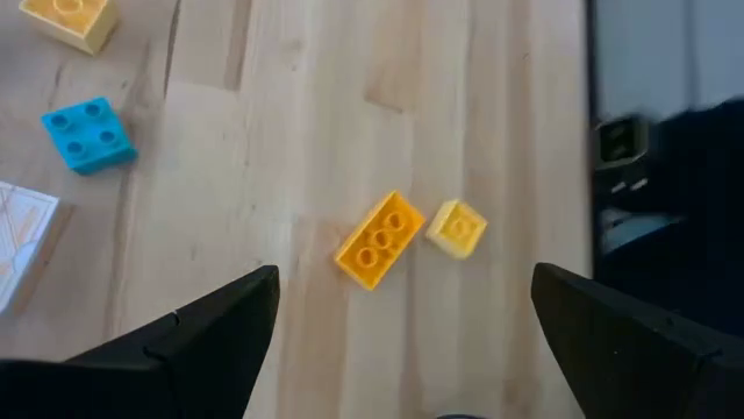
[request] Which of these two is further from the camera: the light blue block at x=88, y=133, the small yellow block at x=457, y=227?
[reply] the small yellow block
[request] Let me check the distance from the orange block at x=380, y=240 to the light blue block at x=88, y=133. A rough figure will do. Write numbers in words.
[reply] eighteen centimetres
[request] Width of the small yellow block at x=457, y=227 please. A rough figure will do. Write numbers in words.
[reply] four centimetres
